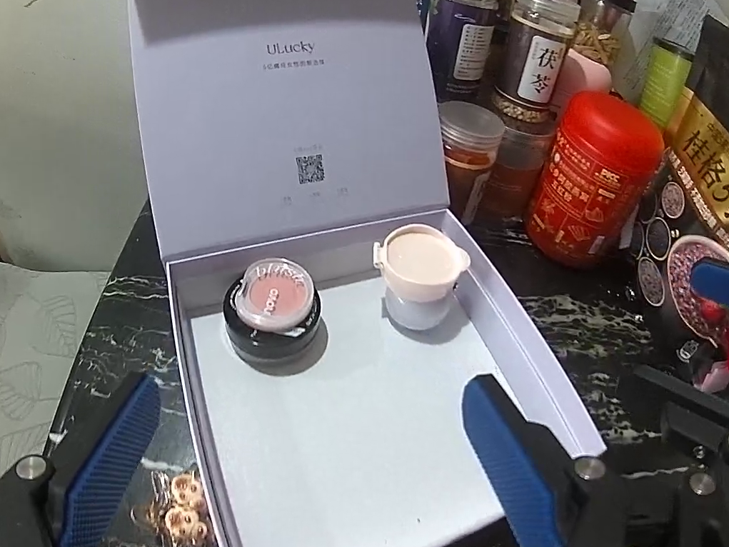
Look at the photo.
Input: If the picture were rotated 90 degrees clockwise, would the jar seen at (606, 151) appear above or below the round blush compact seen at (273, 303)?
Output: below
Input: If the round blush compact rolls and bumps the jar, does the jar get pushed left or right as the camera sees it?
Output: right
